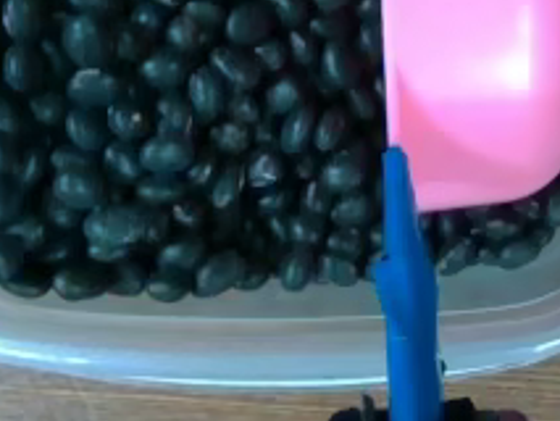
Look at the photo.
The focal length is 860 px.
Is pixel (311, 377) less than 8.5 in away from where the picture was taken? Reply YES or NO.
YES
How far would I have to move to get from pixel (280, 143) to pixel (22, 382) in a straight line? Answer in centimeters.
11.3
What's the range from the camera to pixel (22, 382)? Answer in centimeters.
24.2
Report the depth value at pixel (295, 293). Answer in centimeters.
18.6
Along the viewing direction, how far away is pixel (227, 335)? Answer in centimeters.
16.7
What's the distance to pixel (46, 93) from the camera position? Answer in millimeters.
167
